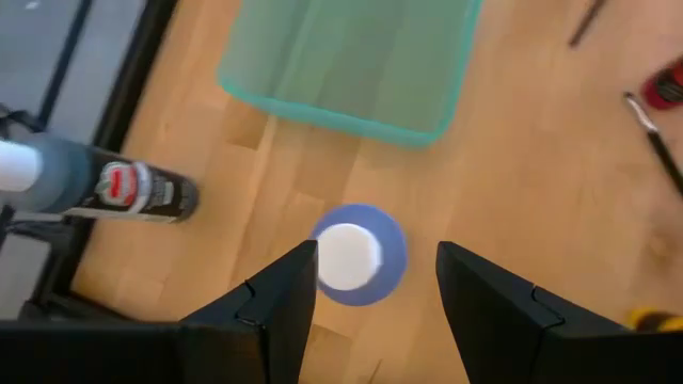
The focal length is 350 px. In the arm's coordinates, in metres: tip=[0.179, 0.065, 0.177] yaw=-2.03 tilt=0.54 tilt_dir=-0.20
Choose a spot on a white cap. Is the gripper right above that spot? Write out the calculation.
White cap: at (19, 158)
Going straight down, the gripper lands at: (382, 255)
Offset right in the image: about -0.199 m
Offset up in the image: about 0.055 m
Image right, in the arm's axes = (cos(yaw), sin(yaw)) = (cos(-2.03), sin(-2.03)) = (-0.443, -0.896)
Image up, in the arm's axes = (-sin(yaw), cos(yaw)) = (0.896, -0.443)
Move = offset right * image right + offset up * image up = -0.199 * (-0.443, -0.896) + 0.055 * (0.896, -0.443) = (0.137, 0.154) m
Target = tip + move = (0.179, 0.065) + (0.137, 0.154) = (0.316, 0.219) m
Distance to move = sqrt(0.137^2 + 0.154^2) = 0.206 m
Lined up (within 0.02 m)? 0.206 >= 0.02, so no
